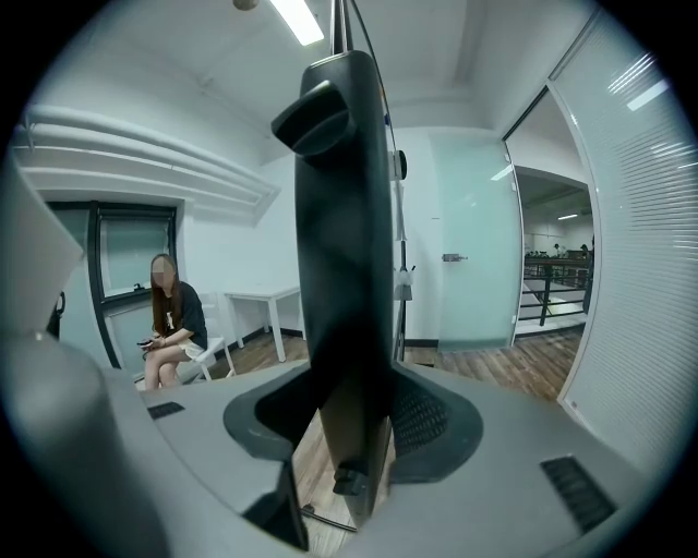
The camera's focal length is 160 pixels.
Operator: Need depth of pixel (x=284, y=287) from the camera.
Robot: roughly 1.89 meters
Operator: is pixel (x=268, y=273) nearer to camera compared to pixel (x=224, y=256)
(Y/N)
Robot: N
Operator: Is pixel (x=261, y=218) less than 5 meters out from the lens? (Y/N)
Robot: Y
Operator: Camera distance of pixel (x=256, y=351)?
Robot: roughly 1.85 meters
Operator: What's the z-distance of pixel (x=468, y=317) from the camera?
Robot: roughly 1.56 meters
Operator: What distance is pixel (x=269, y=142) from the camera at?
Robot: roughly 2.06 meters
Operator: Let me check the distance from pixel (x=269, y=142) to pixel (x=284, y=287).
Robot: roughly 2.39 meters
